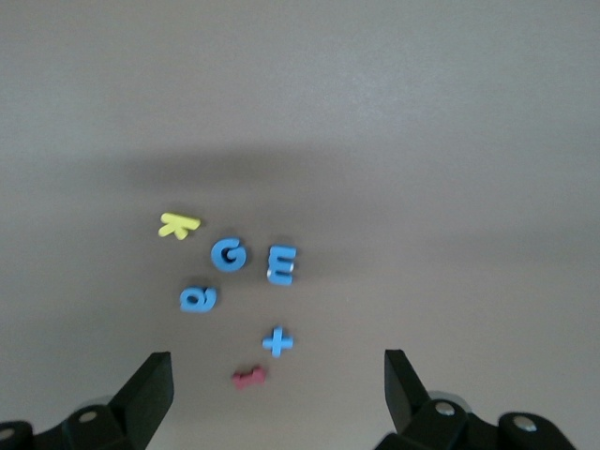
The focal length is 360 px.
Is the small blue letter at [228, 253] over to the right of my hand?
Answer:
No
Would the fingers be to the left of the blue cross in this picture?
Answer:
No
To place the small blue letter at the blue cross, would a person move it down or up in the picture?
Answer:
down
